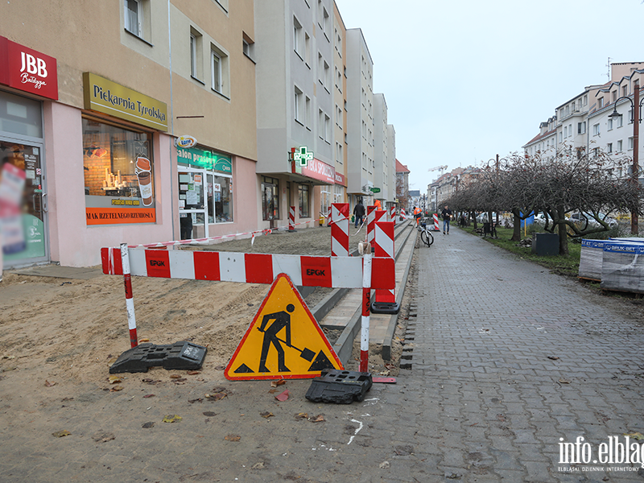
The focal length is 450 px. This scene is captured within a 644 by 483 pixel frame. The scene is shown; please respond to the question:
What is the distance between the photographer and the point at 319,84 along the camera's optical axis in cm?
2814

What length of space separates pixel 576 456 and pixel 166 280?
7449mm

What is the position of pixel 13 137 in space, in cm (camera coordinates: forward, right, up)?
(827, -568, 192)

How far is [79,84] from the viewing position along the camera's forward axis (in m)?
9.48

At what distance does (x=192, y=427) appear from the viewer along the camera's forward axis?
3.18 m

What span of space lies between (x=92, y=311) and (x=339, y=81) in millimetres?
35937

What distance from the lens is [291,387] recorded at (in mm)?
3907

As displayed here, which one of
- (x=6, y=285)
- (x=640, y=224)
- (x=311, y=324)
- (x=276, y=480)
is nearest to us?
(x=276, y=480)

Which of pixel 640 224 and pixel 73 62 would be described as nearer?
pixel 73 62

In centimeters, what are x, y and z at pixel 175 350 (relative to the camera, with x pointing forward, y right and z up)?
(444, -144, -108)

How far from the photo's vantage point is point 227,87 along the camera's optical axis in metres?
17.5

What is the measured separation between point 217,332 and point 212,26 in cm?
1393

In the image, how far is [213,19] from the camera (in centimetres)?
1605

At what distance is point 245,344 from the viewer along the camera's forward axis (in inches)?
161

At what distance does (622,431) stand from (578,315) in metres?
4.31

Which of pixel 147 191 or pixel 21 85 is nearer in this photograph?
pixel 21 85

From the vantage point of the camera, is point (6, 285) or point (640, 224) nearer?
point (6, 285)

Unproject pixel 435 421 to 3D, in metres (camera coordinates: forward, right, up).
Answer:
(3.30, 0.84, -1.33)

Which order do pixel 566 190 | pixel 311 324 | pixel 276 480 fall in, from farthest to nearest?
pixel 566 190 → pixel 311 324 → pixel 276 480

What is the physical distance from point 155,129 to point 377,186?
5246 centimetres

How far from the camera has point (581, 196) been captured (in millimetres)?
14703

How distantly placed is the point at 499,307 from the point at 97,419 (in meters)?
6.37

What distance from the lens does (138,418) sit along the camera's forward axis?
3351 millimetres
